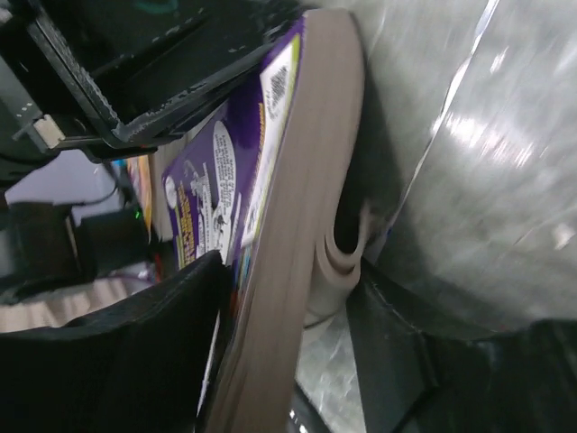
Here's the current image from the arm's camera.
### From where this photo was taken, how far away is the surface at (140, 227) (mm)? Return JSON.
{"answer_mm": 357}

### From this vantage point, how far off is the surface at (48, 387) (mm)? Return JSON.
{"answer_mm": 50}

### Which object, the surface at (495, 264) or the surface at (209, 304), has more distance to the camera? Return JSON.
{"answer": "surface at (209, 304)"}

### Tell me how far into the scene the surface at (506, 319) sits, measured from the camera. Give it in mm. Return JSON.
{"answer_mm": 103}

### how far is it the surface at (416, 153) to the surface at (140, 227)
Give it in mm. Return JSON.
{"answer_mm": 313}

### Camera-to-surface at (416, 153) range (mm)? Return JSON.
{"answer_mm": 114}

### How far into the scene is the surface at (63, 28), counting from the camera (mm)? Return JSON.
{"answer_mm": 121}

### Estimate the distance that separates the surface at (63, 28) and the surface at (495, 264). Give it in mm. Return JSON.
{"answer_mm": 160}

